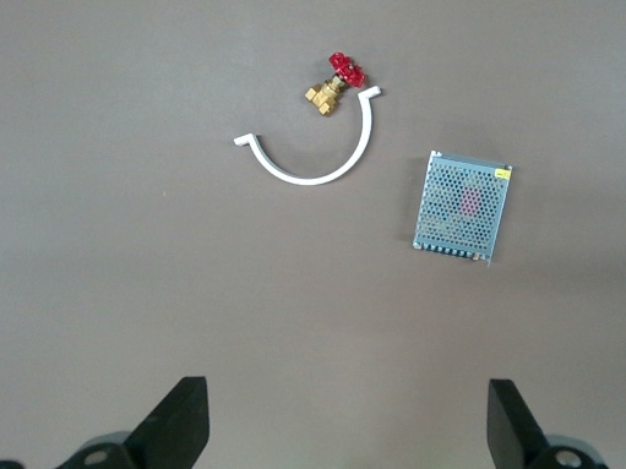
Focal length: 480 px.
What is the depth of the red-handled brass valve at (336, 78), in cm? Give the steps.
Real span: about 7.1 cm
Opposite edges: (311, 102), (353, 64)
Span in pixels = sqrt((353 - 311)^2 + (102 - 64)^2) = 57 px
Depth = focal length * real span / span in pixels = 480 * 7.1 / 57 = 59.8 cm
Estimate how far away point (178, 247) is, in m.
0.671
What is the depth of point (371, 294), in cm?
66.0
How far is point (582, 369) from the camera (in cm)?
65.3
